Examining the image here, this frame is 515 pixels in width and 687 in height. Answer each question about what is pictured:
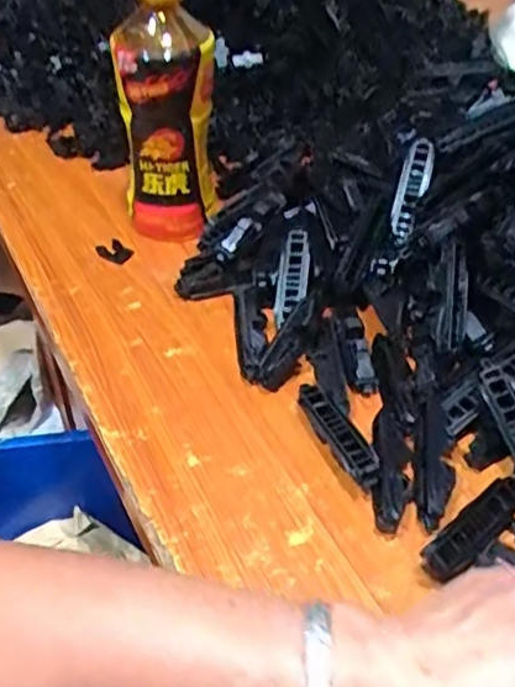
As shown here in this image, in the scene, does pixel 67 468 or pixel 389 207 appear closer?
pixel 389 207

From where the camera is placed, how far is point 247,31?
676mm

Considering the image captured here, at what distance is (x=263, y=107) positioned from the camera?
67.5 cm

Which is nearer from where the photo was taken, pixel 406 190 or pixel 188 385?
pixel 188 385

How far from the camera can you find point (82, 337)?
501mm

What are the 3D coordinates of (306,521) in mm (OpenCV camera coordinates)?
(27, 99, 404)

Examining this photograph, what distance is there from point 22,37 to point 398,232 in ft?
1.75

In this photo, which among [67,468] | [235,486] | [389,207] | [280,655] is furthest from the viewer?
[67,468]

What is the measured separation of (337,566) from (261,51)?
0.49 meters

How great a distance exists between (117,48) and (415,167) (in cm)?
22.5

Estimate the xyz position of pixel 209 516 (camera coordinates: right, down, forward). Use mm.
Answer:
(-27, 97, 405)

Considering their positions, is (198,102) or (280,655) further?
(198,102)

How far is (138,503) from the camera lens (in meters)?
0.41

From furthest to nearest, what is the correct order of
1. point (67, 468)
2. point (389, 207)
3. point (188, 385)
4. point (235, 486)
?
point (67, 468)
point (389, 207)
point (188, 385)
point (235, 486)

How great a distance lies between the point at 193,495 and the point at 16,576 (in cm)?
13.2

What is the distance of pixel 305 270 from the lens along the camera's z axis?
0.51 m

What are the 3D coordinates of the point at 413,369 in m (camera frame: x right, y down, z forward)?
(0.099, 0.017, 0.470)

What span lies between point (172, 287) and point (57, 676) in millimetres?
308

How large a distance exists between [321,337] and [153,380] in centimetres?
11.5

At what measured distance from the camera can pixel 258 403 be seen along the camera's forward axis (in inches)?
18.28

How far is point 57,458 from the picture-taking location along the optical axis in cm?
81.7

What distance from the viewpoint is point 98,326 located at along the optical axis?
511 mm

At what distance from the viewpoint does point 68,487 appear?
2.734 ft
